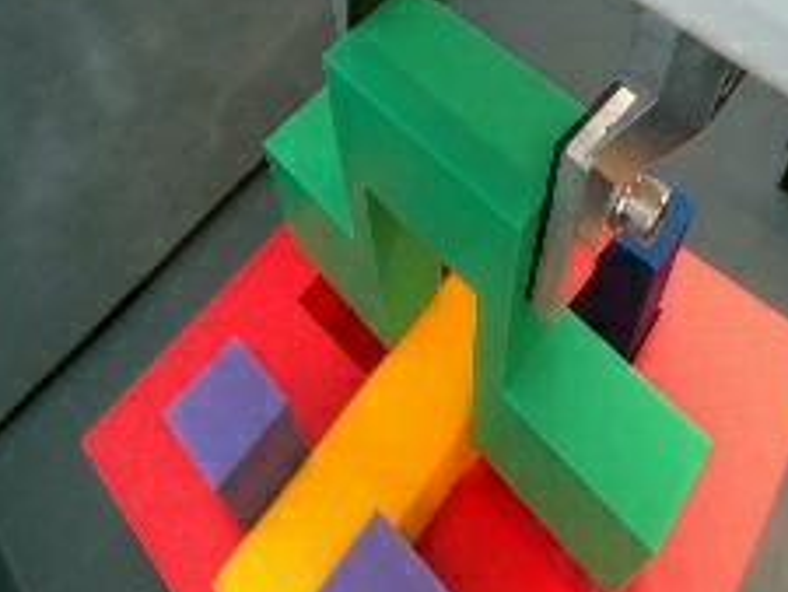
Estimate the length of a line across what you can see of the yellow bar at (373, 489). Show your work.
Actual size ≈ 4.7 cm
Opposite edges: (313, 449), (427, 525)
Size in the image = √((427 - 313)² + (525 - 449)²) = 137 px
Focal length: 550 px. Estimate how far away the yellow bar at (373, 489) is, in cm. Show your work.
Depth = focal length × actual size / size in the image = 550 × 4.7 / 137 = 18.9 cm
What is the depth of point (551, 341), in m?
0.170
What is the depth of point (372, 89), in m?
0.135
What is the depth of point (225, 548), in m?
0.211
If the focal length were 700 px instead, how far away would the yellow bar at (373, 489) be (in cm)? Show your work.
Depth = focal length × actual size / size in the image = 700 × 4.7 / 137 = 24.0 cm
